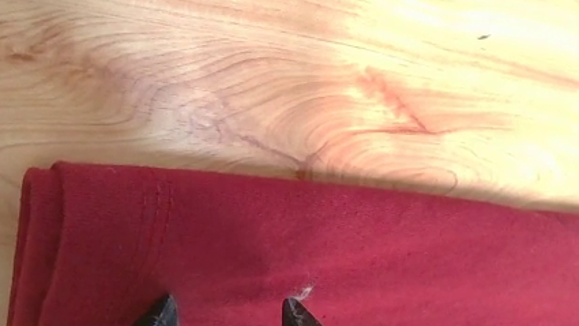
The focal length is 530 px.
Q: Tell me whether the maroon cloth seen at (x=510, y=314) is left or right of the end effector.
A: right
Q: Along the approach axis only, how far from the fingertips to the maroon cloth, in centimeters?
A: 3.8 centimeters
